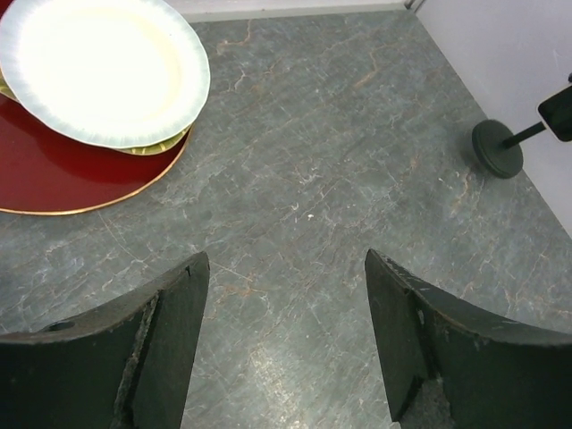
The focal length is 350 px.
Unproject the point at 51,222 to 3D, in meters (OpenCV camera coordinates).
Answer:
(-0.249, 0.008, 0.360)

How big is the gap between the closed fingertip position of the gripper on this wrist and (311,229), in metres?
0.322

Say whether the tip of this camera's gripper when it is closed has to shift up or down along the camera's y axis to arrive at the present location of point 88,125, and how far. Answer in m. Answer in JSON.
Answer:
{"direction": "up", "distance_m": 0.113}

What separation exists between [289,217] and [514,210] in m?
0.450

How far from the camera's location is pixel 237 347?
379 millimetres

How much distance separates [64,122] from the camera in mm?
353

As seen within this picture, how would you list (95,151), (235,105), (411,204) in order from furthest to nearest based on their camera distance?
1. (411,204)
2. (235,105)
3. (95,151)

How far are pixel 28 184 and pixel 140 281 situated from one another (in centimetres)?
15.4

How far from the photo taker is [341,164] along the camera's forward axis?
532 mm

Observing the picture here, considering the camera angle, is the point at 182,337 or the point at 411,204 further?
the point at 411,204

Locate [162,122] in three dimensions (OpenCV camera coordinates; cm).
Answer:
(-14.6, -10.5, 39.6)

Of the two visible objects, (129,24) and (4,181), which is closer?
(4,181)

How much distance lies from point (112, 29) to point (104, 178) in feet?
0.588

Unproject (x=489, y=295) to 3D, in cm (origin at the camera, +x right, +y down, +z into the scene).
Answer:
(30.7, 12.4, 53.9)

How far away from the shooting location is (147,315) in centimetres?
8.5

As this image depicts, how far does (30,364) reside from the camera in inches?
1.88

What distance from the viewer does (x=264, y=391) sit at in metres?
0.372

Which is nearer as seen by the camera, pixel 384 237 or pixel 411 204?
pixel 384 237

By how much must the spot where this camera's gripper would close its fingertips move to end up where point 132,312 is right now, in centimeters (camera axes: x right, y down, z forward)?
(-3.7, 0.5, -6.5)

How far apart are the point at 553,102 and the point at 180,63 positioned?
1.646ft

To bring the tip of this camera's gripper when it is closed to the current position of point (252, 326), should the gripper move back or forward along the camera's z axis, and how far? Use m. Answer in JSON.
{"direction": "forward", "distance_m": 0.244}

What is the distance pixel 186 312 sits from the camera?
0.116m

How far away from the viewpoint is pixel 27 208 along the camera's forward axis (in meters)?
0.353

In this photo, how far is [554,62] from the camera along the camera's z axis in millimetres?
644

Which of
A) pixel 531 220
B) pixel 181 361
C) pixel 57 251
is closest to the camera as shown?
pixel 181 361

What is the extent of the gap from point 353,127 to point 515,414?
54.8 cm

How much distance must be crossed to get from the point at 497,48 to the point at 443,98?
164 millimetres
